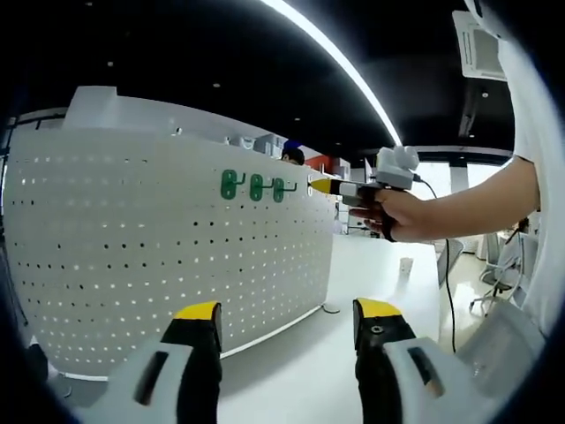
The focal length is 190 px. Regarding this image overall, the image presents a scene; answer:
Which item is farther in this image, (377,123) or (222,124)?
(377,123)

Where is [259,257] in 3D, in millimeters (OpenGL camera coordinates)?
(-46, -73, -321)

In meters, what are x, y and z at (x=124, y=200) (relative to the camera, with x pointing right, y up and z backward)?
(-0.191, 0.019, -0.161)

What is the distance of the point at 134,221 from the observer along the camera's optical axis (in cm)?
17.2

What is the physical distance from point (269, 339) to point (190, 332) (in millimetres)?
354

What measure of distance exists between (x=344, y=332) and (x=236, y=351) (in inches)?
9.83

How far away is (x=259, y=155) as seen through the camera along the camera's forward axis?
0.304m

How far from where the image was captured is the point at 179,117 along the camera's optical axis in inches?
83.93

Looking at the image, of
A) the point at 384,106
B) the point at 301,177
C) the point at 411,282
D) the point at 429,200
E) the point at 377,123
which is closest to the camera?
the point at 429,200

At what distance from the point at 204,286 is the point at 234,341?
140mm

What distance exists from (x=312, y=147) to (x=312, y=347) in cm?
453.9

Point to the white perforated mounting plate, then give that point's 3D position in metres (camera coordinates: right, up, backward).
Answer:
(159,256), at (-0.162, -0.052, -0.197)

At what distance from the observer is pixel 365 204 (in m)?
0.305

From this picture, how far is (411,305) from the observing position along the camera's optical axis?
1.461 ft

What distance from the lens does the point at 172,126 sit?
176.0 centimetres

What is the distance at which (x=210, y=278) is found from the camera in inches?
10.02

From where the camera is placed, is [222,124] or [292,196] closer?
[292,196]

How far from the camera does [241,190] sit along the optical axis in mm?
285
